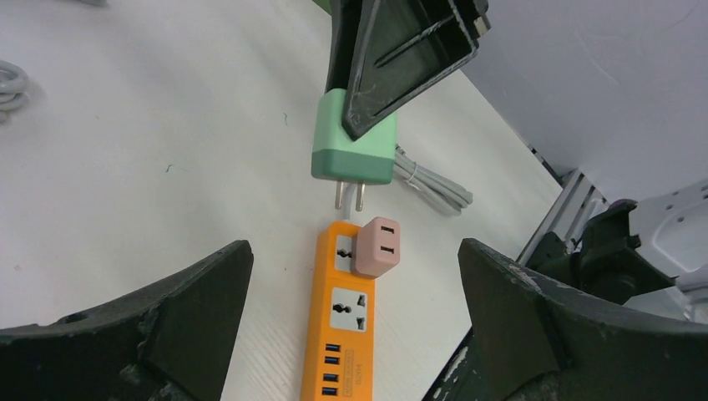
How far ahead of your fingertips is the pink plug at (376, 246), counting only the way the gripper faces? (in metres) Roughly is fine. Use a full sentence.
Along the gripper's pointing direction, the pink plug at (376, 246) lies ahead of the fingertips by 0.08m.
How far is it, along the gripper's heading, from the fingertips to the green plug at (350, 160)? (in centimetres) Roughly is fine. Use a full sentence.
The green plug at (350, 160) lies ahead of the gripper tips, along the gripper axis, by 5cm.
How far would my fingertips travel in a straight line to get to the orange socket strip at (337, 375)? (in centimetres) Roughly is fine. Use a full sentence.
The distance separating the orange socket strip at (337, 375) from the fingertips is 17cm.
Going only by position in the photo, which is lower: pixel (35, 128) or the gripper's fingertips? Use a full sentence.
In the photo, the gripper's fingertips appear lower than pixel (35, 128).
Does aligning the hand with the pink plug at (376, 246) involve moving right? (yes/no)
yes
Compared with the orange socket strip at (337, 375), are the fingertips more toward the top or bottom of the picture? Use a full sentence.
The fingertips are closer to the top edge than the orange socket strip at (337, 375).
